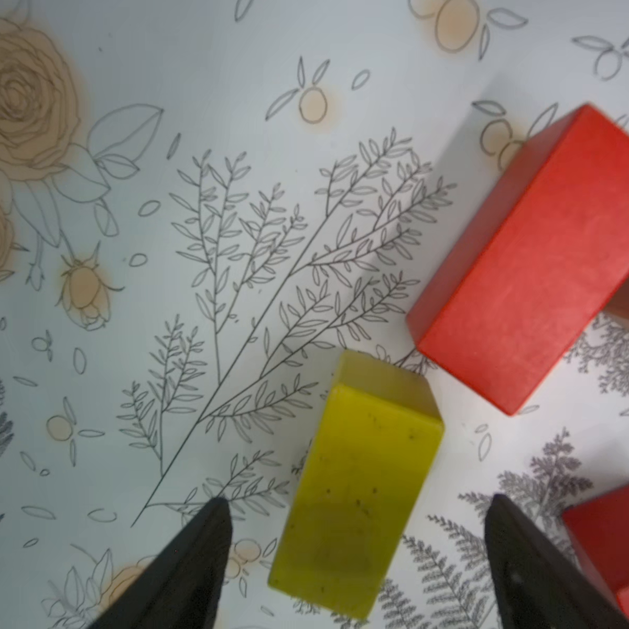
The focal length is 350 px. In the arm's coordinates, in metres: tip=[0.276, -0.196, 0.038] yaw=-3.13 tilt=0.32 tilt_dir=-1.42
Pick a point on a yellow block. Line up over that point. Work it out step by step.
Yellow block: pixel (377, 440)
Where the gripper would land: (353, 511)
Offset right in the image ≈ 0.006 m
Offset up in the image ≈ 0.022 m
Image right, in the arm's axes = (cos(yaw), sin(yaw)) = (cos(-3.13), sin(-3.13)) = (-1.000, -0.012)
Image up, in the arm's axes = (-sin(yaw), cos(yaw)) = (0.012, -1.000)
Move = offset right · image right + offset up · image up = 0.006 · (-1.000, -0.012) + 0.022 · (0.012, -1.000) = (-0.006, -0.022) m
Goal = tip + move = (0.276, -0.196) + (-0.006, -0.022) = (0.270, -0.218) m
Length of the move = √((-0.006)² + (-0.022)²) = 0.023 m
Already lined up (within 0.02 m)? 0.023 ≥ 0.02, so no
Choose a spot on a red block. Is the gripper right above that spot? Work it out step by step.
Red block: pixel (583, 202)
Where the gripper would land: (353, 511)
Offset right in the image ≈ 0.049 m
Offset up in the image ≈ 0.074 m
Image right, in the arm's axes = (cos(yaw), sin(yaw)) = (cos(-3.13), sin(-3.13)) = (-1.000, -0.012)
Image up, in the arm's axes = (-sin(yaw), cos(yaw)) = (0.012, -1.000)
Move = offset right · image right + offset up · image up = 0.049 · (-1.000, -0.012) + 0.074 · (0.012, -1.000) = (-0.048, -0.075) m
Goal = tip + move = (0.276, -0.196) + (-0.048, -0.075) = (0.228, -0.271) m
Length of the move = √((-0.048)² + (-0.075)²) = 0.089 m
Lined up (within 0.02 m)? 0.089 ≥ 0.02, so no
